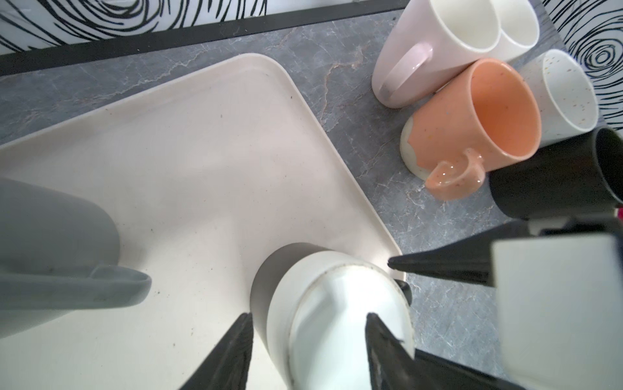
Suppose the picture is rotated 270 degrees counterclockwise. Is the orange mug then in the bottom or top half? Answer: Bottom.
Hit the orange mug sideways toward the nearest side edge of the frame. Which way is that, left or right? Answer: Right.
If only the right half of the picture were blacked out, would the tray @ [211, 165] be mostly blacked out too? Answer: No.
